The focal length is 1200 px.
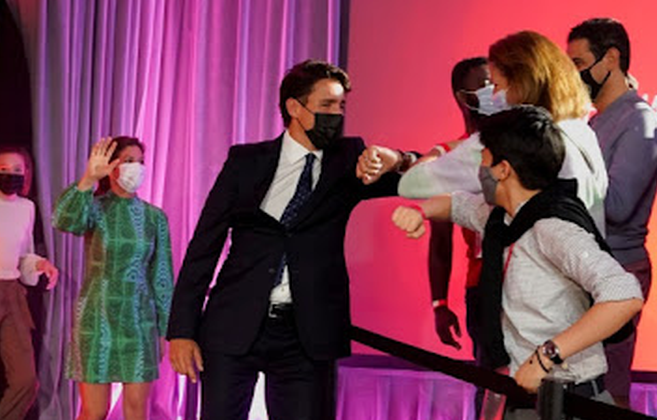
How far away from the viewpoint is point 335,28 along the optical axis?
21.5 ft

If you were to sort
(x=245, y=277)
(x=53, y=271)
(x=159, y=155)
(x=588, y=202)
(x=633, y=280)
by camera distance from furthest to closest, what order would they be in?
(x=159, y=155), (x=53, y=271), (x=245, y=277), (x=588, y=202), (x=633, y=280)

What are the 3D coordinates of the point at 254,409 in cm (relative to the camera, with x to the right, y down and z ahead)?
(-40, 109, 658)

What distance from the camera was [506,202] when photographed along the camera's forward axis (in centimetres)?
271

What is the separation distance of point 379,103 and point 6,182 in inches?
77.0

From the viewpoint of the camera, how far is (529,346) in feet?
8.57

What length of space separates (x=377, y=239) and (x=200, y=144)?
1115 mm

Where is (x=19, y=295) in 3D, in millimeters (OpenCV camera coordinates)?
(-1491, 415, 5803)

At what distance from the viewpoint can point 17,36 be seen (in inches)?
258

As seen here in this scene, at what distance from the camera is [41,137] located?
599cm

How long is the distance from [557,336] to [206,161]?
14.2 ft

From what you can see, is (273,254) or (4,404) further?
(4,404)

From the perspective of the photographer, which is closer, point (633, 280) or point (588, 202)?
point (633, 280)

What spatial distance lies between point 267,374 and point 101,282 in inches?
63.6

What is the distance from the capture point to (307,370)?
359 cm

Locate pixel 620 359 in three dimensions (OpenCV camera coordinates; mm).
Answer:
(899, 460, 3698)

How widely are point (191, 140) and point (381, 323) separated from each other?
1476 millimetres

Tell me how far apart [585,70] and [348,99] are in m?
2.69

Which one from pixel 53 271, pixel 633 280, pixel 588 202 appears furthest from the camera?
pixel 53 271

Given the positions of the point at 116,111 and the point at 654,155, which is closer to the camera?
the point at 654,155

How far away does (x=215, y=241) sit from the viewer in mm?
3692

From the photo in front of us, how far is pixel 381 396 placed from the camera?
6395 millimetres

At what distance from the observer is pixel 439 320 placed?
456cm
